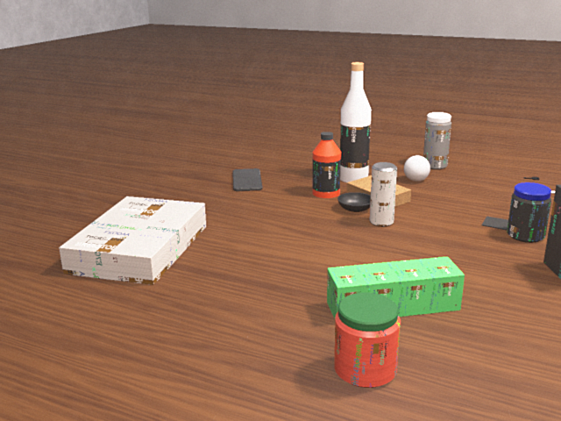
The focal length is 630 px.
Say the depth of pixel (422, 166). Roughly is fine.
5 ft
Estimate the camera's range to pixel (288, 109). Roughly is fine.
8 ft
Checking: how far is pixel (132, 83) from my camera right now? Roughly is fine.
10 ft
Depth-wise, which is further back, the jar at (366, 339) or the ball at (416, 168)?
the ball
